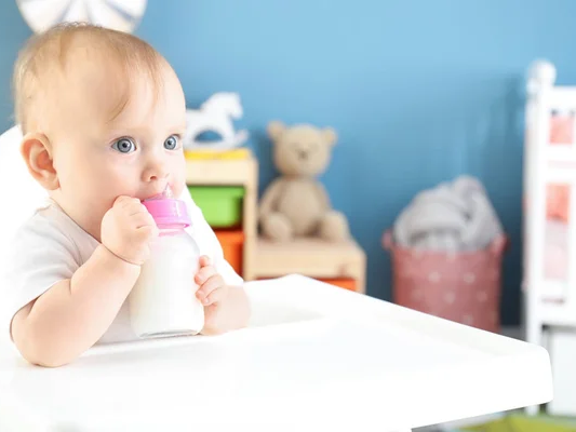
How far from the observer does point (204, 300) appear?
0.77m

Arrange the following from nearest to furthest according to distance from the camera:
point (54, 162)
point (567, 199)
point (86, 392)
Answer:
point (86, 392) → point (54, 162) → point (567, 199)

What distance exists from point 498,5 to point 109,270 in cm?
247

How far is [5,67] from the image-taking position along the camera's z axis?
111 inches

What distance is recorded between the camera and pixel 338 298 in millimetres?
936

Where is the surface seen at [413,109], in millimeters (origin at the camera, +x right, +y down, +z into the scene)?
(384, -326, 2968)

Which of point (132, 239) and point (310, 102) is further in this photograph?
point (310, 102)

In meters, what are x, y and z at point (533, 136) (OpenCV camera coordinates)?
(0.61, -0.20, 2.42)

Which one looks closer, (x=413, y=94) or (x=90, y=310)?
(x=90, y=310)

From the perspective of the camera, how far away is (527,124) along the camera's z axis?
294 cm

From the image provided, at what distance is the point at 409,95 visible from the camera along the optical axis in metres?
2.96

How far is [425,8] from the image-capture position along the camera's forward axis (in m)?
2.94

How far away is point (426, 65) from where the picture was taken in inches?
116

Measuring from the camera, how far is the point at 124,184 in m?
0.75

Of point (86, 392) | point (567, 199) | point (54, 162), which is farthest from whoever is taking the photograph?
point (567, 199)

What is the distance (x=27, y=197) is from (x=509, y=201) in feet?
7.42

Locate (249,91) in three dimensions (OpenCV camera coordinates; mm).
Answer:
(-117, -375, 2910)

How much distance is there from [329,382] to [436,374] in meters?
0.09

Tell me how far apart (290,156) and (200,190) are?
0.35 meters

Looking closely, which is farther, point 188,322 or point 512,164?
point 512,164

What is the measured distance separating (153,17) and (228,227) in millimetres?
710

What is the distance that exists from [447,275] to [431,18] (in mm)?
799

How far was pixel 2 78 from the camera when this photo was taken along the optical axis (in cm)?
281
